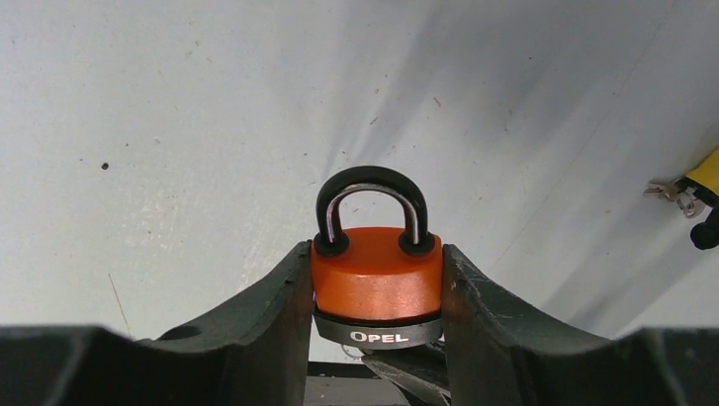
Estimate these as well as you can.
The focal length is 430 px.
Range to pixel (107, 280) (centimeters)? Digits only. 26.4
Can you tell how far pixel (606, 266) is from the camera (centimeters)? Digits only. 37.4
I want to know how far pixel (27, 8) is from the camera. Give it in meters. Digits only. 0.173
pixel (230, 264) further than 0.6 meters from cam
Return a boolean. False
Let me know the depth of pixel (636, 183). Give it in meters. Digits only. 0.314
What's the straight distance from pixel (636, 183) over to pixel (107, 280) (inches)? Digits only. 14.7
